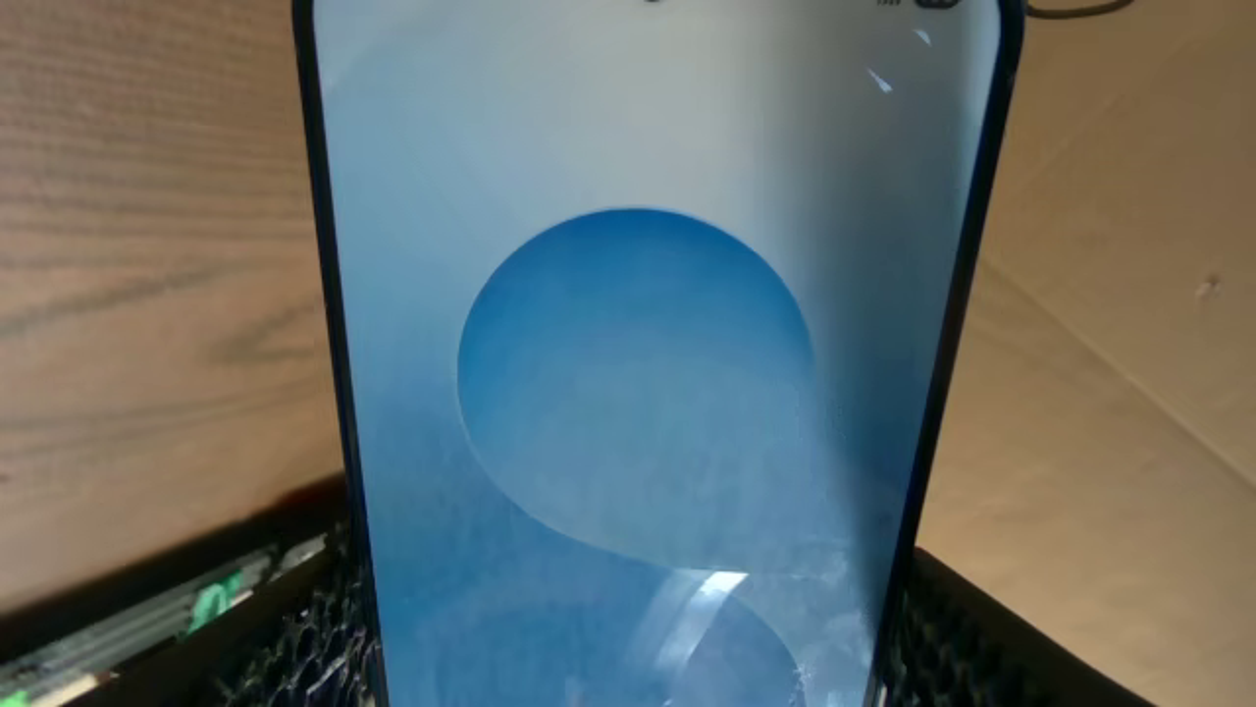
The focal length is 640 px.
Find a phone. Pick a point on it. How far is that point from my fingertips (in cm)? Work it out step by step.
Where the fingertips would meet: at (627, 580), depth ~ 9.5 cm
Phone: at (652, 193), depth ~ 7.2 cm
Ahead = object depth - fingertip depth = 7.2 - 9.5 = -2.3 cm
Right of the fingertips ~ 0.3 cm
Down from the fingertips ~ -5.2 cm
Straight-line distance = sqrt(ahead**2 + right**2 + down**2) = sqrt((-2.3)**2 + 0.3**2 + (-5.2)**2) = 5.7 cm
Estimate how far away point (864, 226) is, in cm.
7.3
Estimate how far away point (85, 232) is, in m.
0.173
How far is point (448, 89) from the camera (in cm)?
6.8
